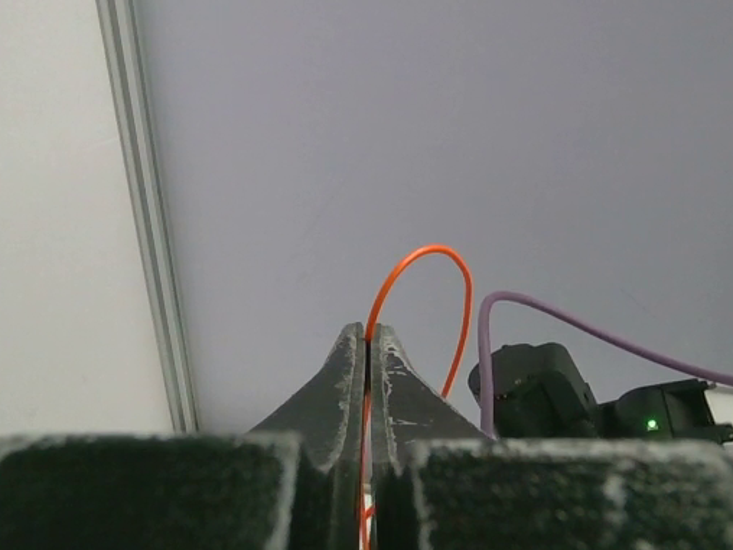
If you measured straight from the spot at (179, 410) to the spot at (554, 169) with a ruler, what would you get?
62.1 centimeters
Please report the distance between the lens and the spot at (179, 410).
83.9 centimeters
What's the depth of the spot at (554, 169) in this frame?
60.6 centimeters
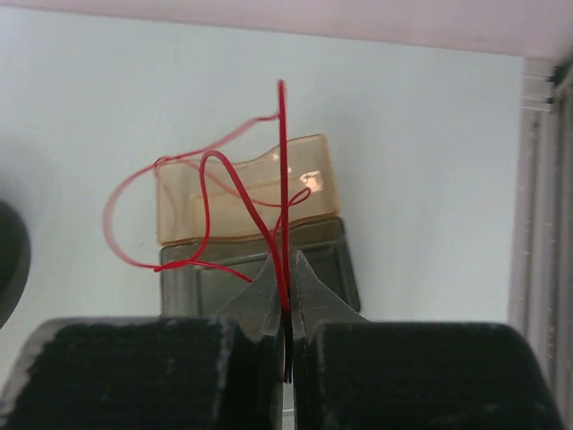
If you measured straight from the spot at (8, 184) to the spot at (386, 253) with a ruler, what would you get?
45.6 centimeters
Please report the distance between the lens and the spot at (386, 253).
34.2 centimeters
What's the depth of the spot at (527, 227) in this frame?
34.3 centimeters
